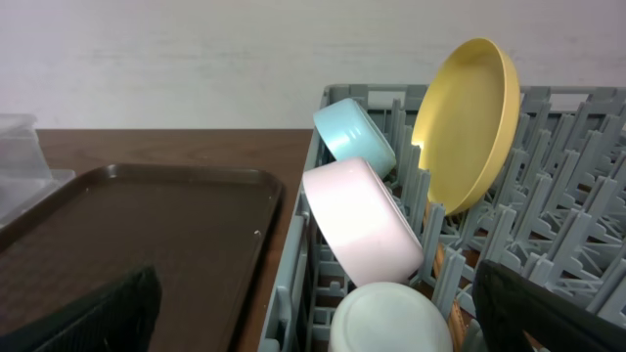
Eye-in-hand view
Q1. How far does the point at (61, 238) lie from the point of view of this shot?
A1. 0.359m

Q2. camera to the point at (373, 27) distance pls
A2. 0.524m

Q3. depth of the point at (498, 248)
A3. 0.253m

